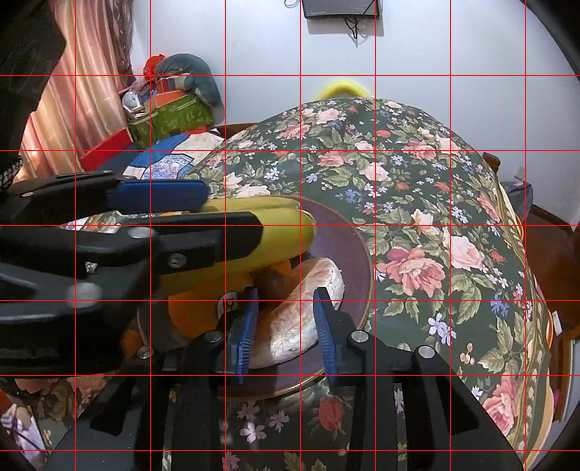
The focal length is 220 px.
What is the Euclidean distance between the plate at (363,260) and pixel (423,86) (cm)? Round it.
128 centimetres
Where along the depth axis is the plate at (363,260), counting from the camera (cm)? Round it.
16 centimetres
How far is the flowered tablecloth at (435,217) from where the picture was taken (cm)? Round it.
21 centimetres
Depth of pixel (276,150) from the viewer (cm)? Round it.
35 centimetres
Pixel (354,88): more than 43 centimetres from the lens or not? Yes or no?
yes
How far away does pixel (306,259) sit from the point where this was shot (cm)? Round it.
17 centimetres
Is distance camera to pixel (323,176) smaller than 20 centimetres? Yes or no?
no
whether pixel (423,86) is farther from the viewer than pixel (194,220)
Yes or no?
yes
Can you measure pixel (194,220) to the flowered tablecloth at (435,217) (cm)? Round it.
24 centimetres
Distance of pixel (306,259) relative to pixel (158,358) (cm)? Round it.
13 centimetres
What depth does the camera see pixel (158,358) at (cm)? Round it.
6 centimetres
